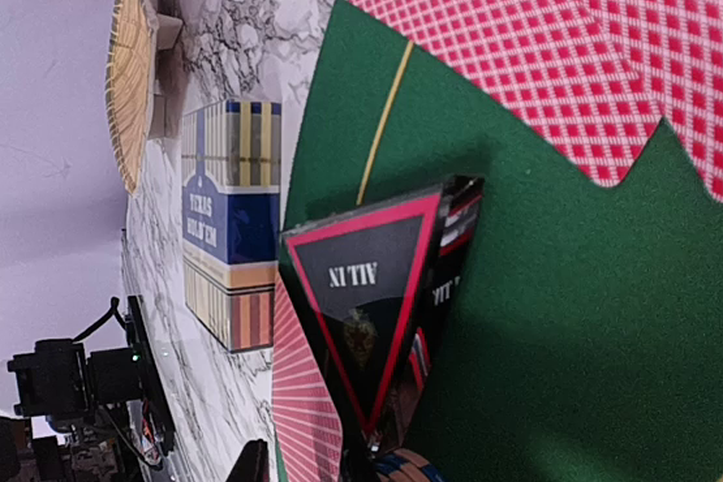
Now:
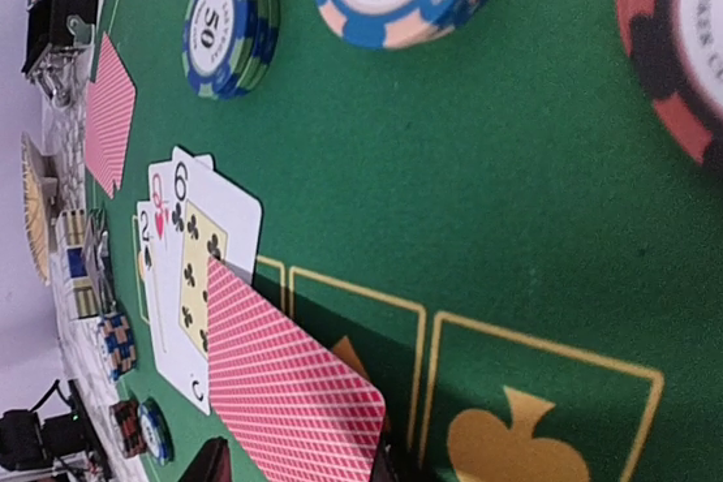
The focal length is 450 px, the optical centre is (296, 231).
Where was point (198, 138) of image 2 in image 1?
out of view
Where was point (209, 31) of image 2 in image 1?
out of view
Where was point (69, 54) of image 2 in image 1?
out of view
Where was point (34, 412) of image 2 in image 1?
[78, 342]
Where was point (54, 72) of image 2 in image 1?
out of view
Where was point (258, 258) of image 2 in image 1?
out of view
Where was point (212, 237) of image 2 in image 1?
out of view
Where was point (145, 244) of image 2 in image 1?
out of view
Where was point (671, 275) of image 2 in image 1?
on the gripper
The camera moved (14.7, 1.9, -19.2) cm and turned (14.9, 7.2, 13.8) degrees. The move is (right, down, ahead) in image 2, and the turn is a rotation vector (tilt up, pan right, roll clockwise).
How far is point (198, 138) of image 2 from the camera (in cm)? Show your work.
In image 1: out of view, so can't triangulate
Estimated depth ≈ 14.9 cm
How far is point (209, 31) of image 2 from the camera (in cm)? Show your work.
In image 1: out of view, so can't triangulate
Estimated depth ≈ 11.7 cm
